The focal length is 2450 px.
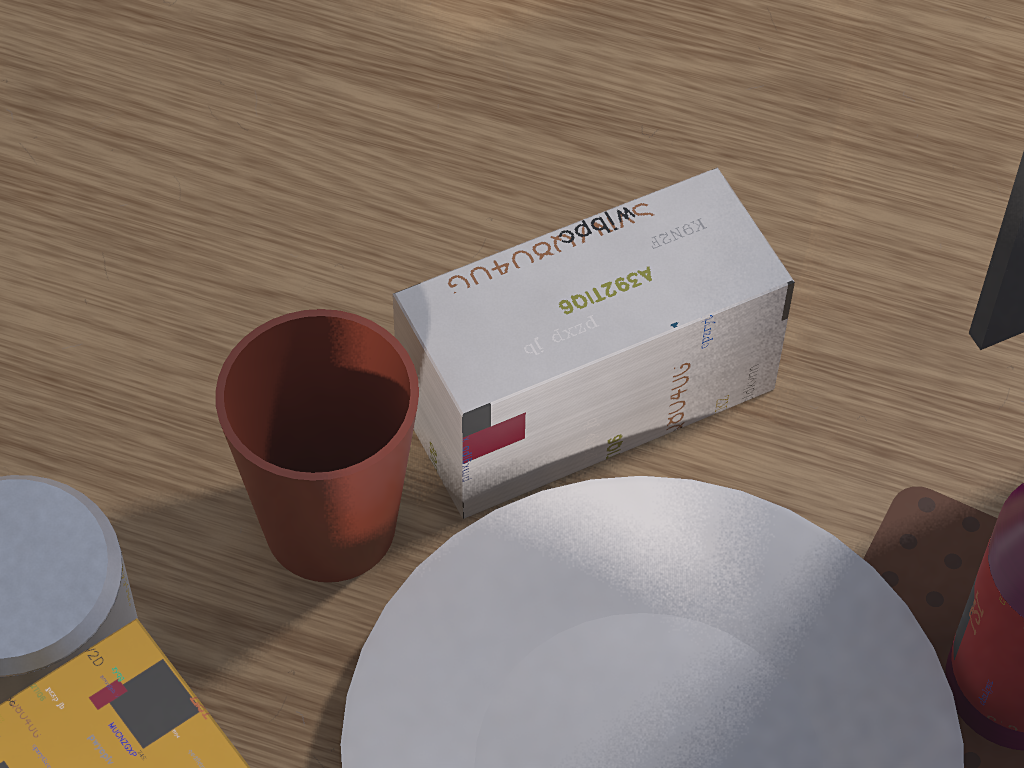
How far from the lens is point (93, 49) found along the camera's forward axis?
105.6 centimetres

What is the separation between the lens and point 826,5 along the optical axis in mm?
1075

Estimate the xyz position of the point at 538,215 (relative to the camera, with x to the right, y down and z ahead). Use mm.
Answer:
(11, -69, 1011)

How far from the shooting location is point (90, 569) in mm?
793

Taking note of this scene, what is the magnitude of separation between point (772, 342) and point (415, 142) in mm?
190

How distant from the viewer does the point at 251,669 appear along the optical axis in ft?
2.94

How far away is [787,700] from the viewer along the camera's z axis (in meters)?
0.89

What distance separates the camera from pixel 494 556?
90.1cm

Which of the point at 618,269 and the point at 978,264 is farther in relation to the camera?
the point at 978,264

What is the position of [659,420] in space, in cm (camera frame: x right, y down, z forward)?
(5.7, 1.4, 94.1)

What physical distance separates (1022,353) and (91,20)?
421 millimetres

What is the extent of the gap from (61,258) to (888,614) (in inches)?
14.28

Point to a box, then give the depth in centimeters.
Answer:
[593,339], 88.8 centimeters

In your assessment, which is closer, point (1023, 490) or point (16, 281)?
point (1023, 490)

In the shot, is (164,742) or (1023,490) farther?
(1023,490)

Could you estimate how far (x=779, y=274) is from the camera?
0.91m

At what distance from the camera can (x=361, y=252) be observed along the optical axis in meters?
1.00

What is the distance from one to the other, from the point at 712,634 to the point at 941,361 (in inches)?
6.19
